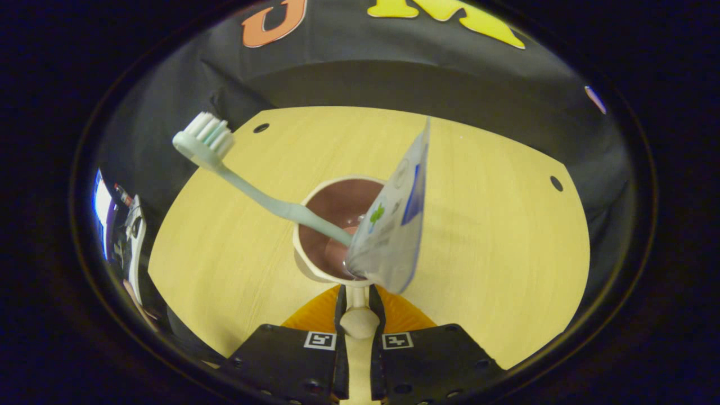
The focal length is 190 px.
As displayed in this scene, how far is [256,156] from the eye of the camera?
321 mm

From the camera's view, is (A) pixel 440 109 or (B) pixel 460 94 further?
(A) pixel 440 109

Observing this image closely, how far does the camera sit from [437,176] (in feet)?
0.848

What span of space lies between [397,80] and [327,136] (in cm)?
22.4

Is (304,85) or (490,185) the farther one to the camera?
(304,85)

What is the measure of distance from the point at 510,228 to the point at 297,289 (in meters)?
0.309

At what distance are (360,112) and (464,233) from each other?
1.257ft

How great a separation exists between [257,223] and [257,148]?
220 millimetres

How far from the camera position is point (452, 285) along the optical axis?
17.2 cm

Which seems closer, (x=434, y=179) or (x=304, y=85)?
(x=434, y=179)

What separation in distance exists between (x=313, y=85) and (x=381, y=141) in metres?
0.281

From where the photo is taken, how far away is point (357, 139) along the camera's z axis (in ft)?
1.062

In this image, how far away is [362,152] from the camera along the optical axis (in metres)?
0.301

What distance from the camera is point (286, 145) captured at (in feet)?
1.083

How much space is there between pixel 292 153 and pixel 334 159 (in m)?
0.092

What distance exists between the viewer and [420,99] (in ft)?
1.113

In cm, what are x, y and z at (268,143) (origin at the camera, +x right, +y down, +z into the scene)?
(-21.1, -16.2, 34.2)

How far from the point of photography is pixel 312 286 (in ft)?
0.606

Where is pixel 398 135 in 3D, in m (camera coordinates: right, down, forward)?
(0.072, -0.160, 0.324)

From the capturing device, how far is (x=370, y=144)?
0.311 meters

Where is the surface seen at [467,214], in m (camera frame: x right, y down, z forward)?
(0.148, 0.011, 0.221)

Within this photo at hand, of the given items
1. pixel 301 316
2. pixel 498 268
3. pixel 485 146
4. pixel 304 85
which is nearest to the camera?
pixel 301 316

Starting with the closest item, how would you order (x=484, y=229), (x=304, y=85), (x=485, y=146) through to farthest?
(x=484, y=229), (x=485, y=146), (x=304, y=85)
